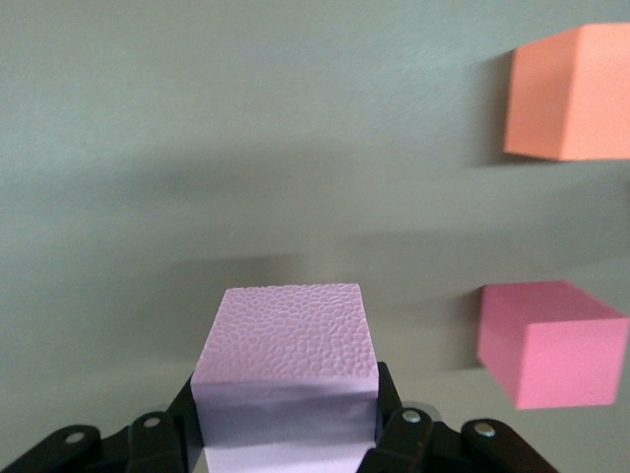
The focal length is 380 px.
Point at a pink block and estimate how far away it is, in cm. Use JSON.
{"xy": [552, 342], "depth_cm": 22.2}
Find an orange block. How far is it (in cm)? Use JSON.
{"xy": [569, 88], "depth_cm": 18.1}
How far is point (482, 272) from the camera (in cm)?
27.1
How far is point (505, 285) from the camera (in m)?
0.272
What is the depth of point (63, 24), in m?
0.226
